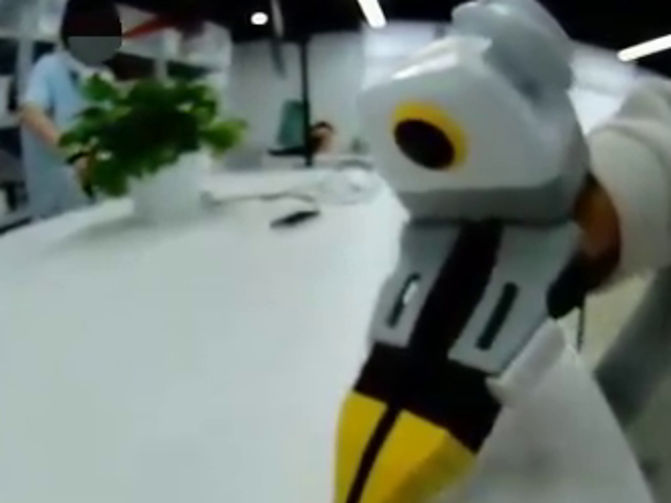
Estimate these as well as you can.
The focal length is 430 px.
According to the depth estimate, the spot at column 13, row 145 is 83 in from the camera.
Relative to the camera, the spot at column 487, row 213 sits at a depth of 6 in.
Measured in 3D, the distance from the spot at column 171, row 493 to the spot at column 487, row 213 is 7 in.
